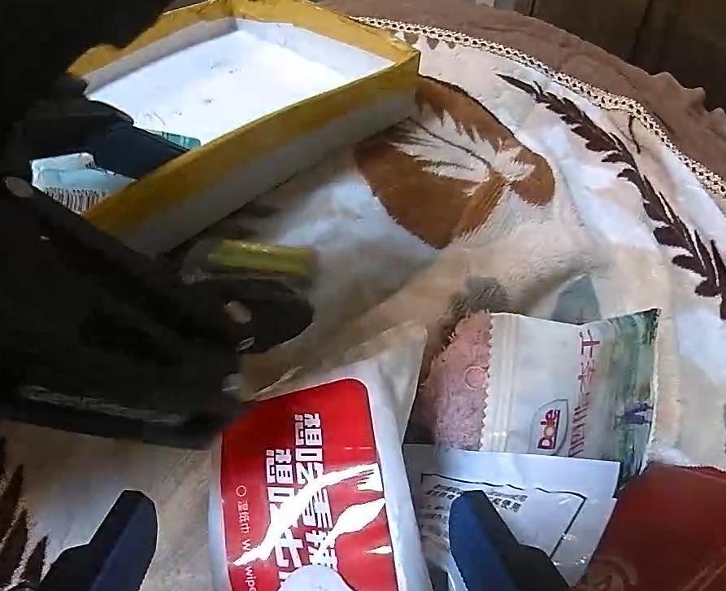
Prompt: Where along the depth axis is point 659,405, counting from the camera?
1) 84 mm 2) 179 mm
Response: 2

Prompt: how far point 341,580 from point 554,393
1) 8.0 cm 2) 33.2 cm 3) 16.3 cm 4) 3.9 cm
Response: 1

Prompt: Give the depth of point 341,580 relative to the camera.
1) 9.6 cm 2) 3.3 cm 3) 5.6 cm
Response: 1

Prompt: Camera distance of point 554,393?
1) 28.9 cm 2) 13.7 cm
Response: 2

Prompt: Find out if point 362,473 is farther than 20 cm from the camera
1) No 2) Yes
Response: 1

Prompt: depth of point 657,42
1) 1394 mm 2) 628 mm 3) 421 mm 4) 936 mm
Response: 2

